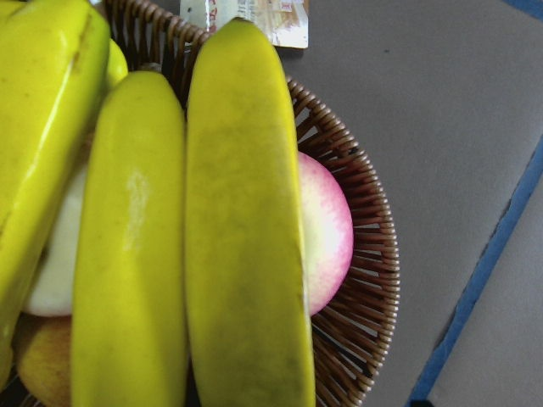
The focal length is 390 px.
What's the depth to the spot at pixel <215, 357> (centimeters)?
11.4 centimeters
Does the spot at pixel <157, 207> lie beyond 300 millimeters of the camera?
Nope
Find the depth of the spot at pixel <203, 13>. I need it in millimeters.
216 millimeters
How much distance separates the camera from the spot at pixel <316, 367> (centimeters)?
21.4 centimeters
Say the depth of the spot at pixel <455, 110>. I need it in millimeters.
229 millimeters
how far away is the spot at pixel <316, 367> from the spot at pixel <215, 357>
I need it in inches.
4.6 inches
